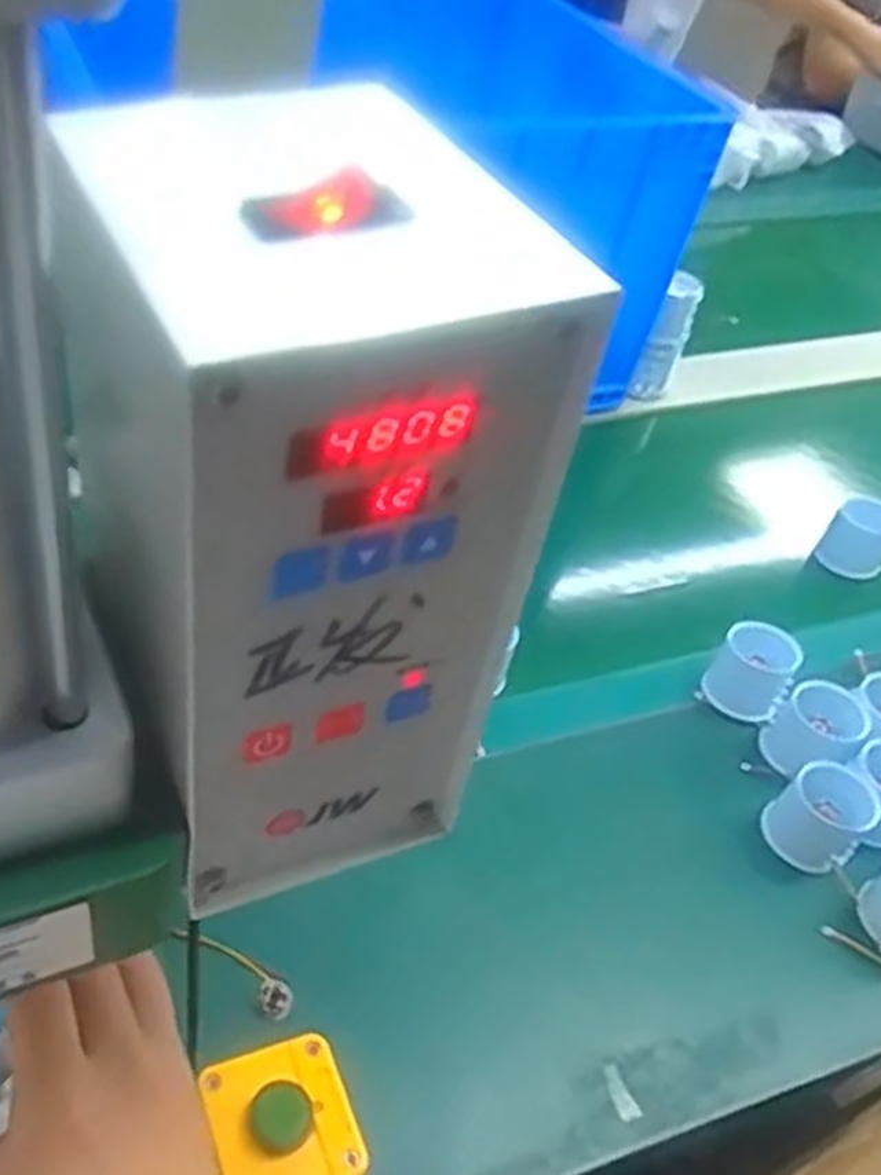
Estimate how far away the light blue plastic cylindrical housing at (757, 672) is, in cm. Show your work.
Endpoints: (778, 626), (726, 716)
Actual size ≈ 7.6 cm
Apparent size = √((778 - 726)² + (716 - 626)²) = 104 px
Focal length ≈ 1030 px
Distance from the camera = focal length × actual size / apparent size = 1030 × 7.6 / 104 = 75.3 cm
